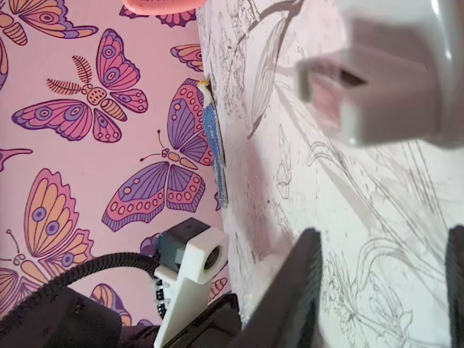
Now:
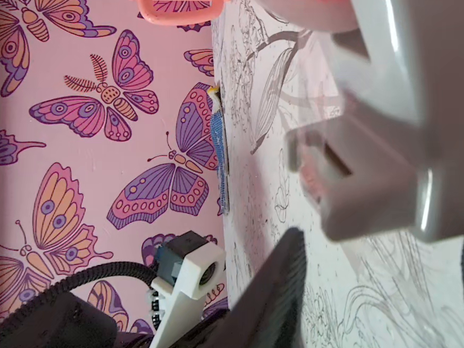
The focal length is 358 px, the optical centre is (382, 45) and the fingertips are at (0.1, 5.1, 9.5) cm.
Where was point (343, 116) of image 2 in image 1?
[353, 47]
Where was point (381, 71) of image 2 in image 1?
out of view
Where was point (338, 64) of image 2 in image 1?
out of view
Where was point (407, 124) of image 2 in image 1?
[426, 22]
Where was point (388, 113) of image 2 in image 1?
[404, 22]
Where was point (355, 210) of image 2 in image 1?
[373, 114]
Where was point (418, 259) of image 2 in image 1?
[433, 195]
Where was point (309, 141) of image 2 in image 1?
[322, 69]
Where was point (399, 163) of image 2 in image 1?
[418, 72]
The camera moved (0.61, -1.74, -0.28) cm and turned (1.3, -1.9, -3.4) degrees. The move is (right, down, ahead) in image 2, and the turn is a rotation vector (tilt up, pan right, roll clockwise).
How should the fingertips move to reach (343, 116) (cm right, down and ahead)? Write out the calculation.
Match in image 1: (353, 47)
Lens distortion: small
With the camera's turn undone = (353, 47) rotated by (-1.3, 1.9, 3.4) degrees = (365, 54)
Shift in y = 54 - 116 = -62 px
Pixels from centre = 54 - 45 = 9 px
Depth = (focal length · move down - pixels from centre · move ahead) / shift = (358 · (-1.74) - 9 · (-0.28)) / (-62) = (-622.92 - (-2.52)) / (-62) = -620.4 / (-62) = 10.0 cm
Right of the camera ≈ -1.1 cm
Down from the camera ≈ 1.8 cm
Offset = (right, down, depth) - fingertips = (-1.1, 1.8, 10.0) - (0.1, 5.1, 9.5) = (-1.2, -3.3, 0.5) cm
Between the fingers? no
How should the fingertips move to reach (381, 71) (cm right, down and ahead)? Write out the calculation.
Match in image 1: out of view, so can't triangulate
Depth by eye ≈ 7.6 cm
Right of the camera = (x - centre x) · depth / focal length = (381 - 382) · 7.6 / 358 = 0.0 cm
Down from the camera = (y - centre y) · depth / focal length = (71 - 45) · 7.6 / 358 = 0.6 cm
Offset = (right, down, depth) - fingertips = (0.0, 0.6, 7.6) - (0.1, 5.1, 9.5) = (-0.1, -4.5, -1.9) cm
Between the fingers? no
